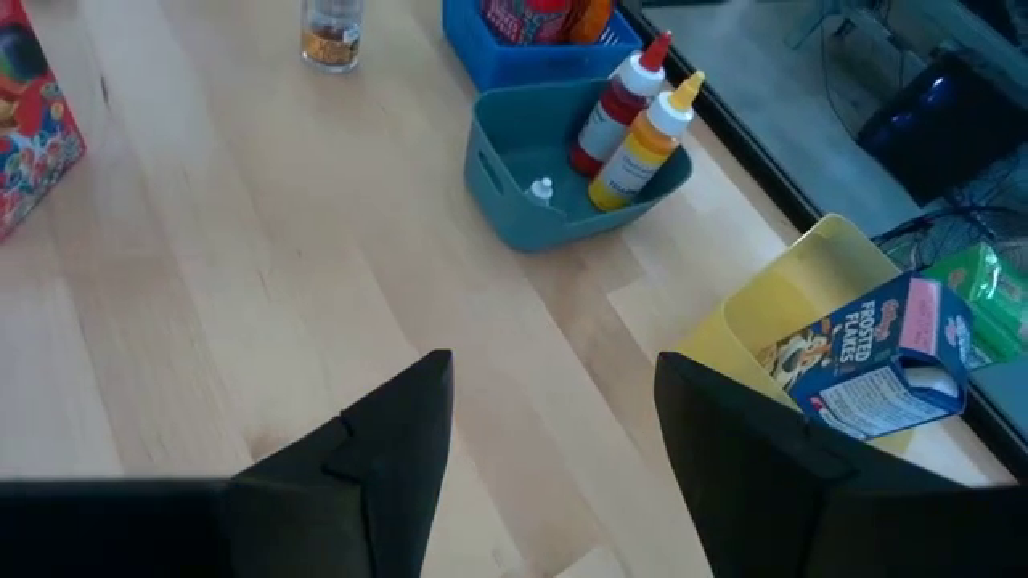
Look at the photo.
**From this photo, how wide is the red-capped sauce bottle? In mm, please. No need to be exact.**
29mm

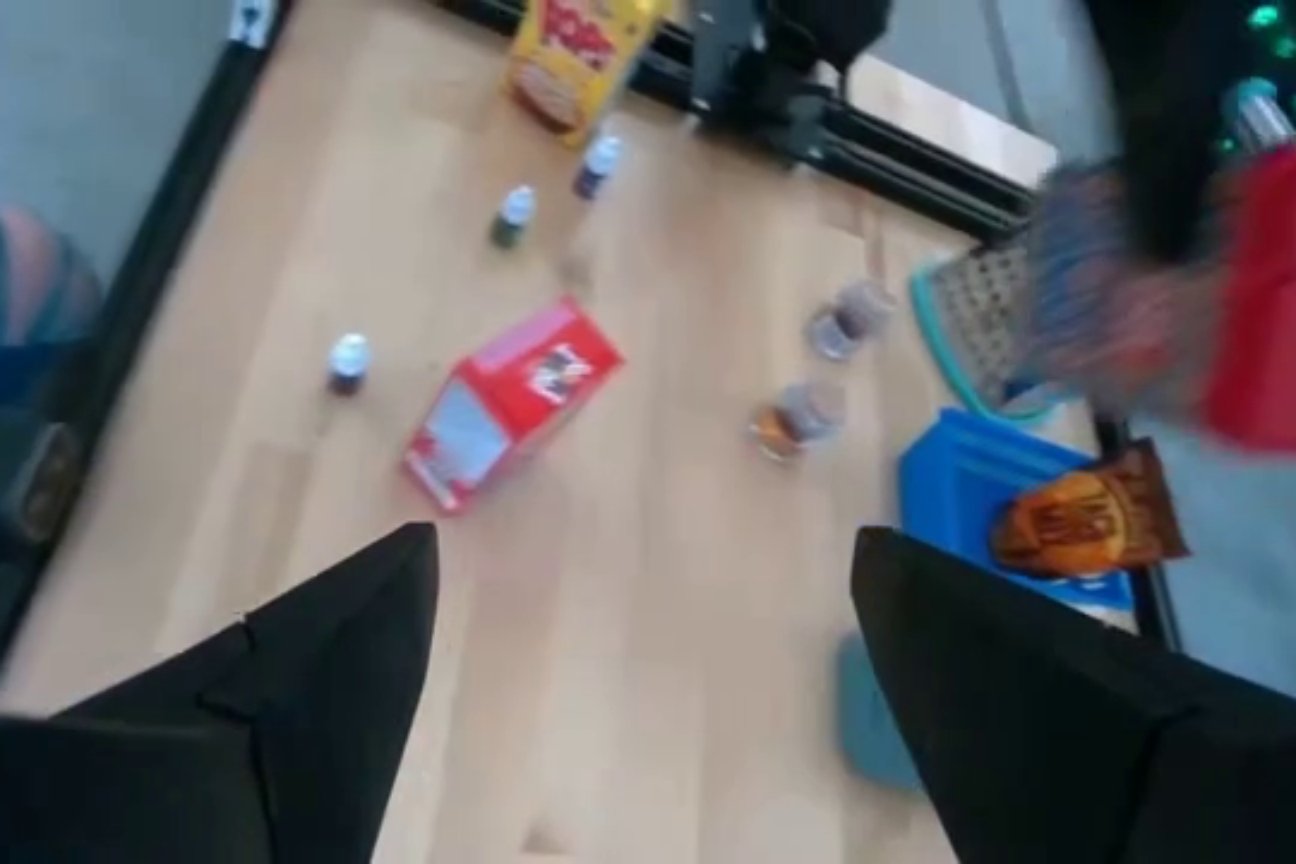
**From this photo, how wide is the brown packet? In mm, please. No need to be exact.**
69mm

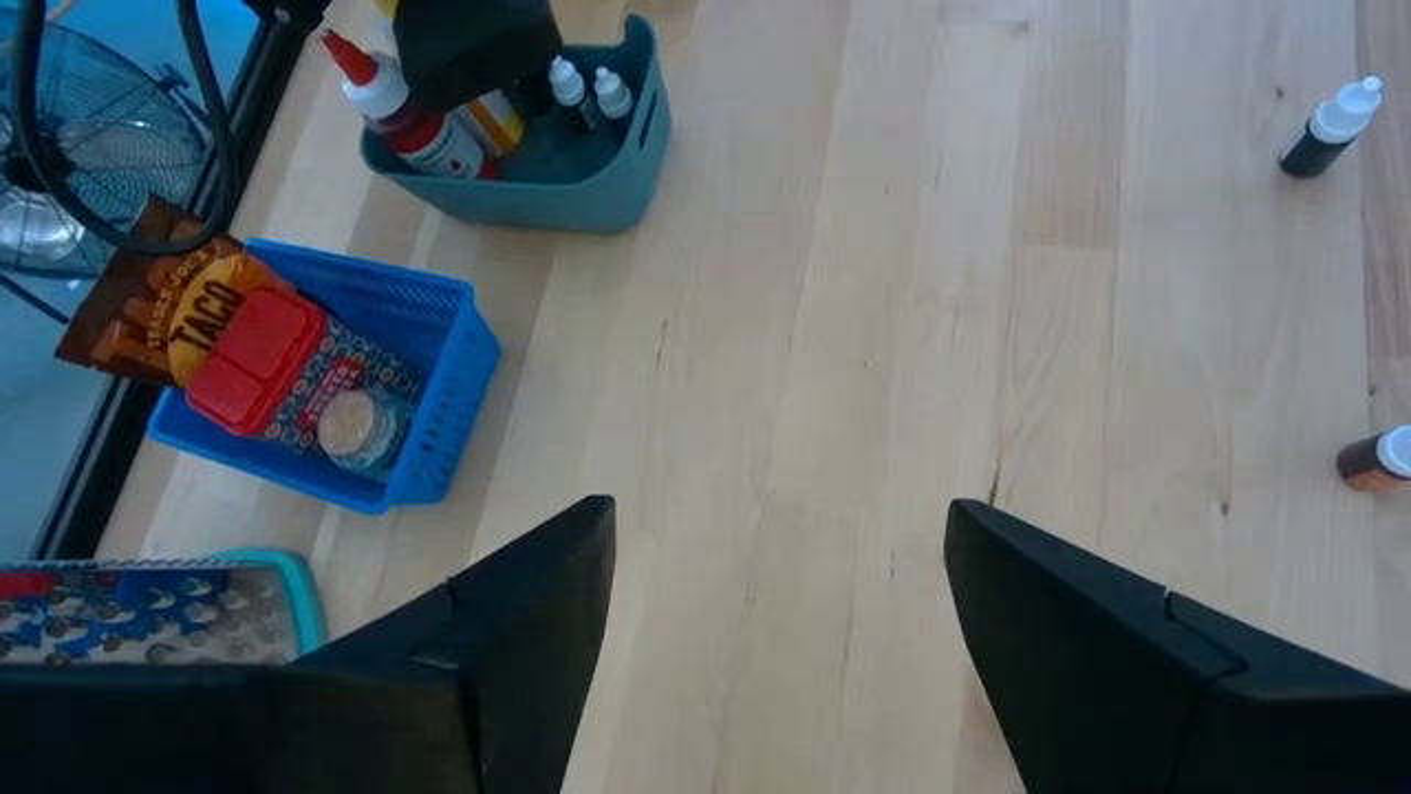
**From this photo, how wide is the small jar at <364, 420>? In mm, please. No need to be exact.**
36mm

